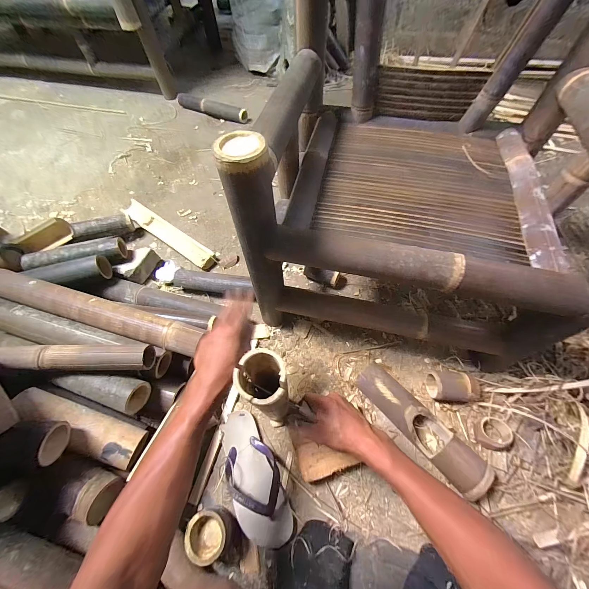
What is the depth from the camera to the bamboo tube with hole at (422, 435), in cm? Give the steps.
Opposite edges: (363, 368), (487, 492)
True size parallel to the image plane ~ 39.8 cm
Apparent size = sqrt((487 - 363)**2 + (492 - 368)**2) = 175 px
Focal length ~ 260 px
Distance from the camera = focal length * true size / apparent size = 260 * 39.8 / 175 = 59.1 cm
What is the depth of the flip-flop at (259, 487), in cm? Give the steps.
Opposite edges: (233, 412), (276, 549)
True size parallel to the image plane ~ 30.2 cm
Apparent size = sqrt((276 - 233)**2 + (549 - 412)**2) = 144 px
Distance from the camera = focal length * true size / apparent size = 260 * 30.2 / 144 = 54.5 cm
